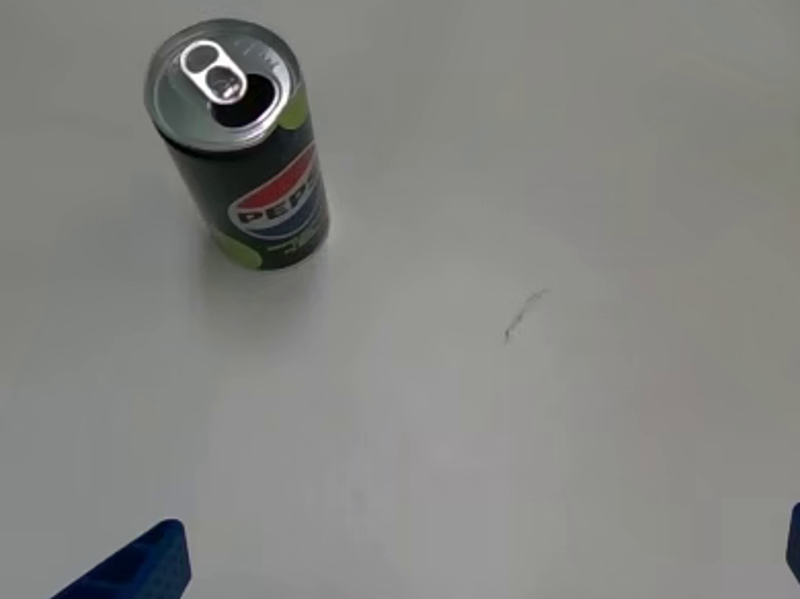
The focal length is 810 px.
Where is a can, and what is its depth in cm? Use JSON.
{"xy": [236, 117], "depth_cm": 26.1}
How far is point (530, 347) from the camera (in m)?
0.35
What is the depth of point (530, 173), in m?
0.38
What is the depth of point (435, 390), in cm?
33.5
